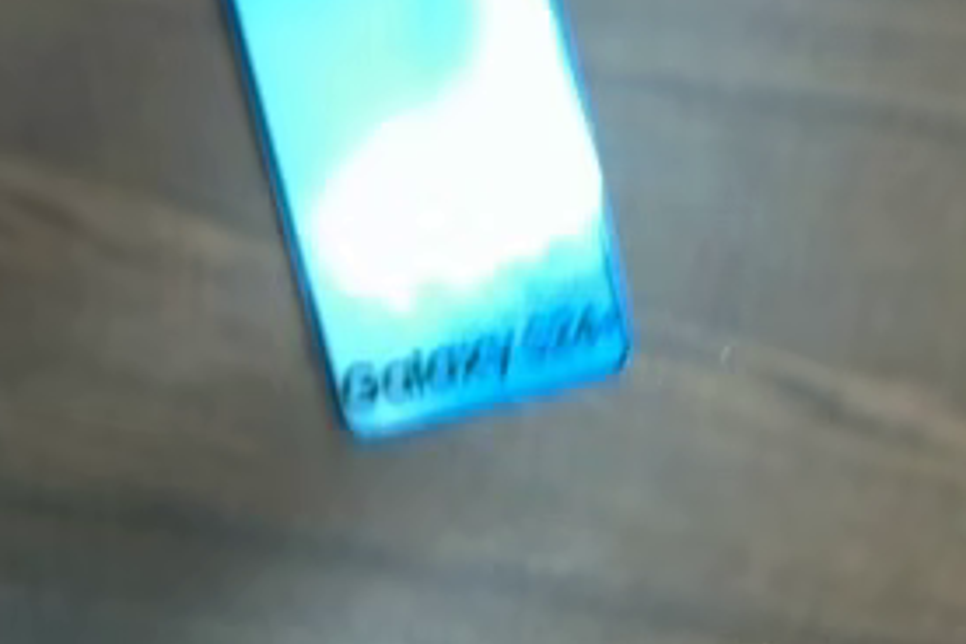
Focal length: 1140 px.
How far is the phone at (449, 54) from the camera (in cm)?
26.7
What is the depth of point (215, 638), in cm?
28.0
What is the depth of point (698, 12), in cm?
29.2
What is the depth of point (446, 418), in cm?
28.8
